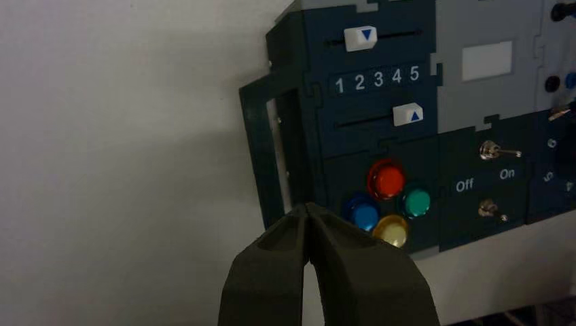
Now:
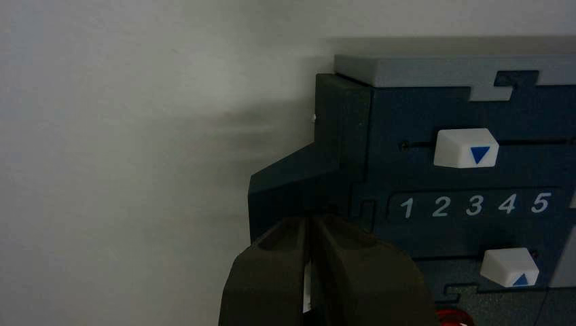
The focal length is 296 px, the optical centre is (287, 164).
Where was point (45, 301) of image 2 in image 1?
out of view
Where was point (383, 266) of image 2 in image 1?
on the gripper
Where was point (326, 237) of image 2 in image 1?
on the gripper
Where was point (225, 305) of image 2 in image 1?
on the gripper
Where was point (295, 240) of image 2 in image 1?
on the gripper
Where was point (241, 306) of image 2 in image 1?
on the gripper
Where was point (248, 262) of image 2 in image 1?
on the gripper
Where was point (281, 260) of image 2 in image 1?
on the gripper
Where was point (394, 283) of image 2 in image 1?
on the gripper
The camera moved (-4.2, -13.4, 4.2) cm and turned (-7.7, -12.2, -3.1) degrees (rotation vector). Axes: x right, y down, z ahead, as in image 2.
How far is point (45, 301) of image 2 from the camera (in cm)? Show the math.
Same point in image 1: out of view, so can't triangulate
Depth by eye ≈ 23.2 cm
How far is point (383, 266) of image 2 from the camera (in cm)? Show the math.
Same point in image 1: it moves with the camera, so can't triangulate
Depth by eye ≈ 7.7 cm
